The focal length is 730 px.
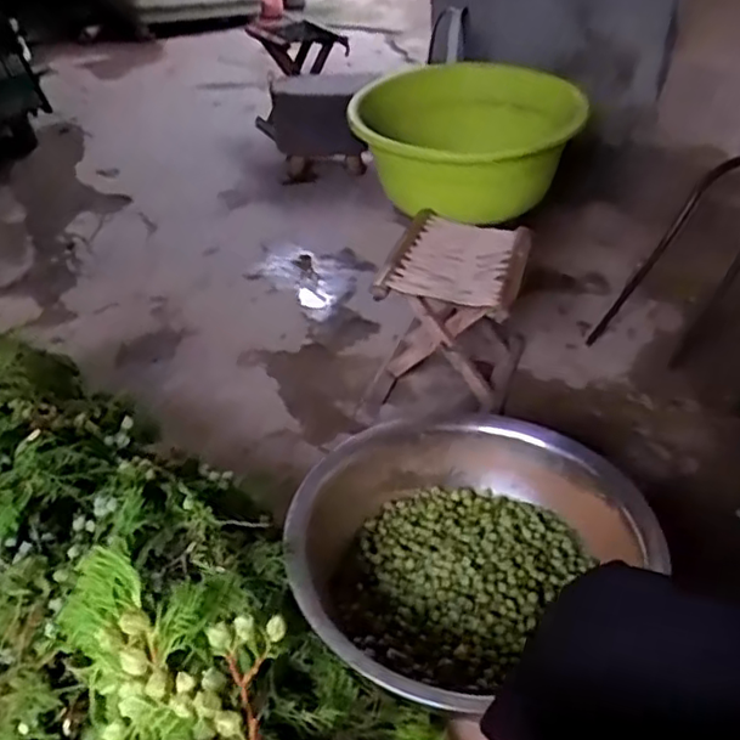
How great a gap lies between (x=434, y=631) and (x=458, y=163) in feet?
2.388

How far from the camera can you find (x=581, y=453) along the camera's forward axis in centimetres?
101.2

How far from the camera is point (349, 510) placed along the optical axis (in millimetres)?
1078

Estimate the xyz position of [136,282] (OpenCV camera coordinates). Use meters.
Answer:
(-0.526, -0.197, 1.645)

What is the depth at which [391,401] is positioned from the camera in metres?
1.388

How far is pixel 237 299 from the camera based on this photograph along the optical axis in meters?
1.597

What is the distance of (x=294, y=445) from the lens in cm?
124.3

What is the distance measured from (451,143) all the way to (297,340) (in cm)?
65.5

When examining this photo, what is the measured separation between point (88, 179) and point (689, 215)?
167.8 centimetres

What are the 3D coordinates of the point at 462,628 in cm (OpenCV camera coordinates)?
(11.6, 32.6, 91.8)

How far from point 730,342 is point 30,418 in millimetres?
1366

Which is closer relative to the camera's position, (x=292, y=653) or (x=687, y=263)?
(x=292, y=653)

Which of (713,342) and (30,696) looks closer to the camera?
(30,696)

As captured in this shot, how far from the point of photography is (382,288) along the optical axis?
1.165m

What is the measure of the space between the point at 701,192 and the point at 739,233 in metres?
0.144

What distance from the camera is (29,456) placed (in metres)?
0.814

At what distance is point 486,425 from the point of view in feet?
3.477

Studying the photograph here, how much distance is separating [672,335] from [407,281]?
2.308 ft

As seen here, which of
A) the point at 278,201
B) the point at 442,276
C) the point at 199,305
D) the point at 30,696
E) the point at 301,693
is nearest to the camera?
the point at 30,696

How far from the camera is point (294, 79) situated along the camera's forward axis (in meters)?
2.228

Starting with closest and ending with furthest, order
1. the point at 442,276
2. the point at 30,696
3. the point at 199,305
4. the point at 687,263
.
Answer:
the point at 30,696, the point at 442,276, the point at 687,263, the point at 199,305

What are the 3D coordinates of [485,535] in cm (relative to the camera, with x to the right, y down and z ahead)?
(16.1, 23.0, 101.5)
